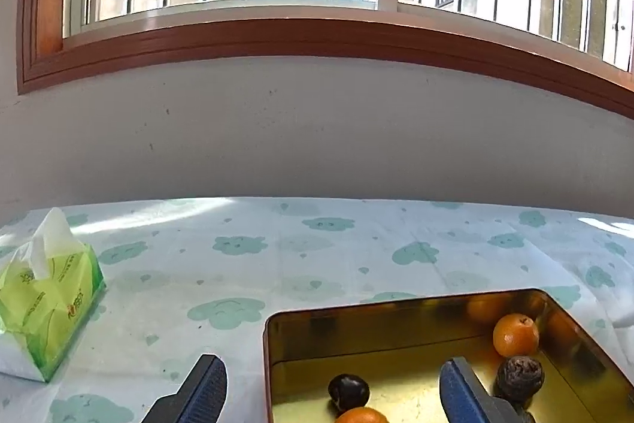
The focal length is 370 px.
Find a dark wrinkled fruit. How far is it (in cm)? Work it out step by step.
Location: (348, 391)
Edges: (330, 396), (367, 385)
Apparent size = sqrt((367 - 330)^2 + (396 - 385)^2) = 39 px
Actual size ≈ 2.5 cm
Depth = focal length * actual size / apparent size = 370 * 2.5 / 39 = 23.7 cm
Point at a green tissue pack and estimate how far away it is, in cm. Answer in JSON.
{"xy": [22, 326], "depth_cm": 20.1}
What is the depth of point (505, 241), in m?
0.471
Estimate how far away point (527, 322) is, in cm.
26.7
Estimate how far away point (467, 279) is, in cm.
38.4
